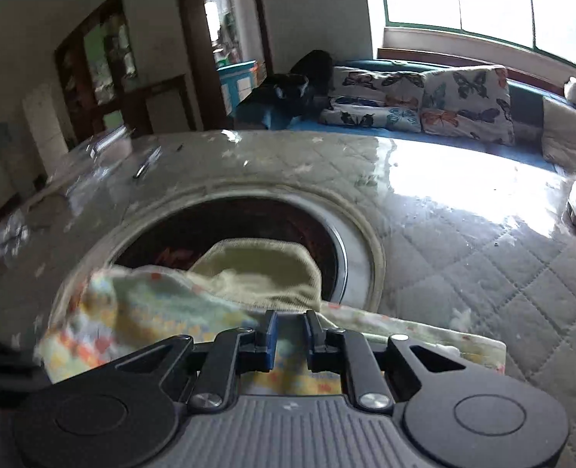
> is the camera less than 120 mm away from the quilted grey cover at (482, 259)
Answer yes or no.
no
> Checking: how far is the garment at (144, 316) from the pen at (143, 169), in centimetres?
about 36.7 cm
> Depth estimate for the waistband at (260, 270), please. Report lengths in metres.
about 0.209 m
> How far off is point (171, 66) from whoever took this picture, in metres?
about 2.265 m
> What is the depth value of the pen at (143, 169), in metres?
about 0.451 m
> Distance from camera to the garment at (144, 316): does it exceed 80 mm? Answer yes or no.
yes
